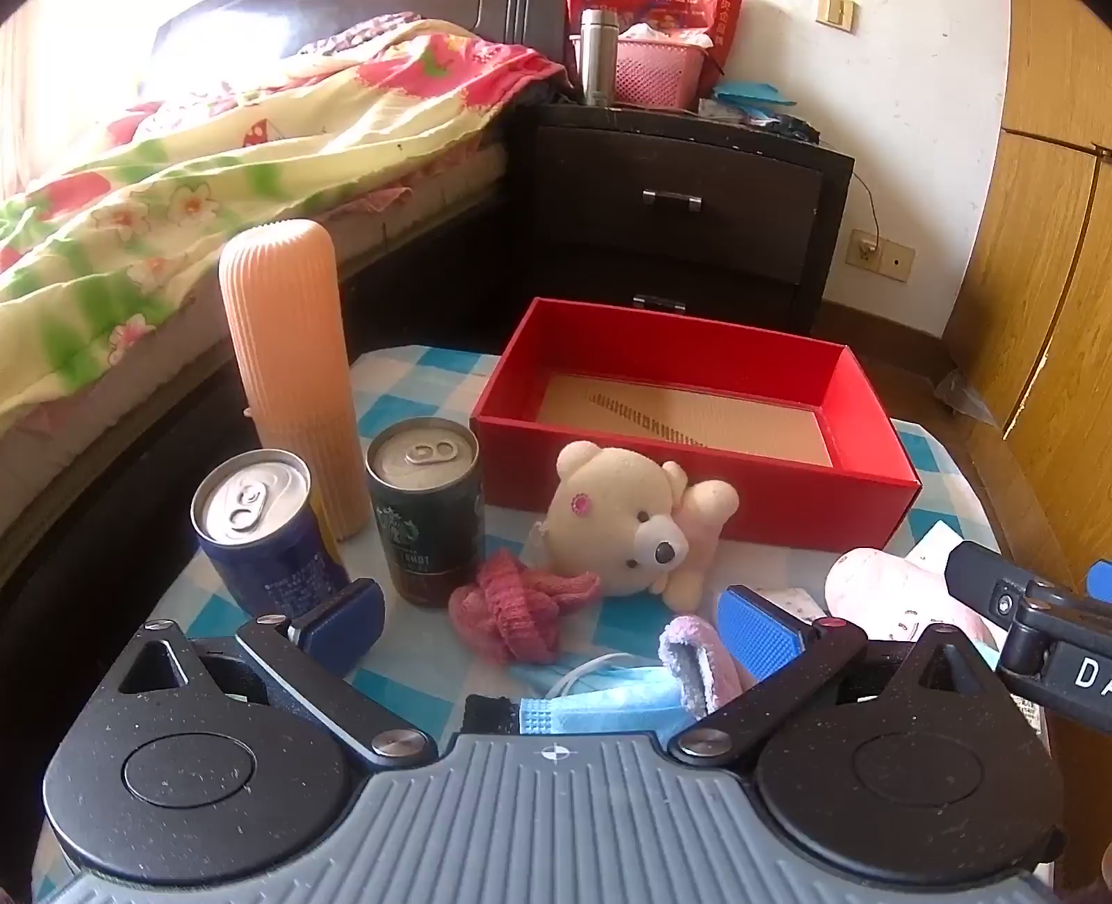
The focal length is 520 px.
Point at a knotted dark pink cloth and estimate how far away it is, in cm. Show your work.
Position in the image: (514, 605)
Edge pixels: (452, 592), (563, 625)
Span in pixels = sqrt((563 - 452)**2 + (625 - 592)**2) = 116 px
Physical span ~ 5.5 cm
Depth = focal length * physical span / span in pixels = 520 * 5.5 / 116 = 24.7 cm
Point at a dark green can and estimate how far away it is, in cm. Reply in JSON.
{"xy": [427, 507], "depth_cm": 21.9}
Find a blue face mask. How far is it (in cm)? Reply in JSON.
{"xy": [597, 708], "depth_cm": 16.9}
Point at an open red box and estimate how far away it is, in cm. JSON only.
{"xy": [794, 501], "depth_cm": 28.8}
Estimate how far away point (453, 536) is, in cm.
23.6
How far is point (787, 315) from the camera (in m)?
0.767
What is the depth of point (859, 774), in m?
0.049
